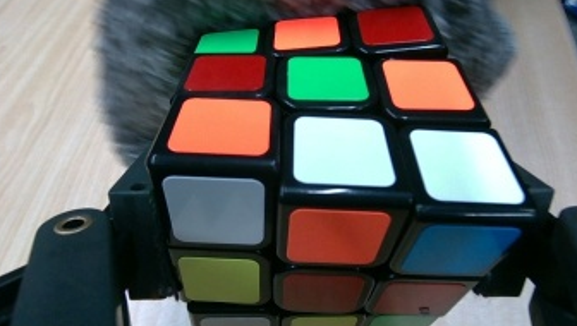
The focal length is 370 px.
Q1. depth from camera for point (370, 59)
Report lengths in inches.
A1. about 3.4 in

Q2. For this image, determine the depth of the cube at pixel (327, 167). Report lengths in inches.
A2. about 2.5 in

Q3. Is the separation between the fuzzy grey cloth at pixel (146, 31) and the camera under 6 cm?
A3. no

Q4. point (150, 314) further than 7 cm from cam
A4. yes

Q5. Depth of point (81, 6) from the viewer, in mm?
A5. about 323 mm

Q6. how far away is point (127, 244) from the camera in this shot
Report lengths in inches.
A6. about 2.9 in

